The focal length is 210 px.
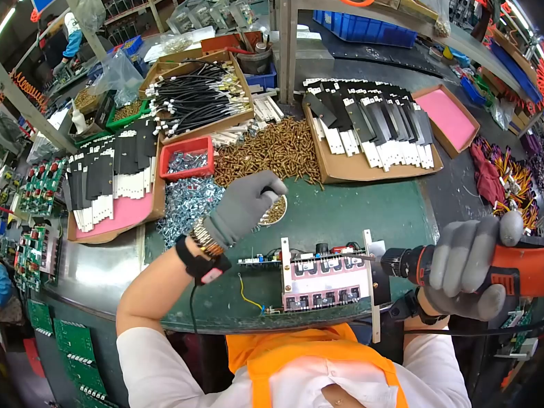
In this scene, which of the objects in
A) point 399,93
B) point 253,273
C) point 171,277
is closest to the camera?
point 171,277

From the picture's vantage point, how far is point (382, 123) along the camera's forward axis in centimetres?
52.8

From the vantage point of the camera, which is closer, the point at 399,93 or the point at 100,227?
the point at 100,227

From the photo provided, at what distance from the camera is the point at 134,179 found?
509 mm

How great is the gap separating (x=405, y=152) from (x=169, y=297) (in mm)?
690

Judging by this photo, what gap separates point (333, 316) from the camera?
41.8 centimetres

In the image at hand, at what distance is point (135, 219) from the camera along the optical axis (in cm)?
48.2

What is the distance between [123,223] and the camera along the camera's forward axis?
48.0 cm

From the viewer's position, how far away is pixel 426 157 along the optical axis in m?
0.534

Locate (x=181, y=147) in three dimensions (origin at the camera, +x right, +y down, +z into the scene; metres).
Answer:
(-0.252, -0.155, 0.536)

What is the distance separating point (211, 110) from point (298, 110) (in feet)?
0.918

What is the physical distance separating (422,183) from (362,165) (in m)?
0.216

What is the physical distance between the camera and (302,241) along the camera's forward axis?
485mm

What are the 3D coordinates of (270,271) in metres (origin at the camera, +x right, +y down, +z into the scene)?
(-0.003, 0.154, 0.468)

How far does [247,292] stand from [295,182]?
0.291 metres

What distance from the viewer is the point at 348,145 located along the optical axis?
1.816 ft

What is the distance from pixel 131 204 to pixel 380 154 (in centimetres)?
71.2

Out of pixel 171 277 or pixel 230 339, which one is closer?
pixel 171 277

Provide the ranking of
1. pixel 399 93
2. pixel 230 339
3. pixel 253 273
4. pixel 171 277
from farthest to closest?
pixel 399 93 > pixel 230 339 > pixel 253 273 > pixel 171 277

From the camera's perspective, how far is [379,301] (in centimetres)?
31.8

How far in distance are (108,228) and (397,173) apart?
2.821 ft

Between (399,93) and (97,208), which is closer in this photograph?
(97,208)

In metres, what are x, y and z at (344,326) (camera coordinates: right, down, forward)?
(0.206, 0.345, 0.497)
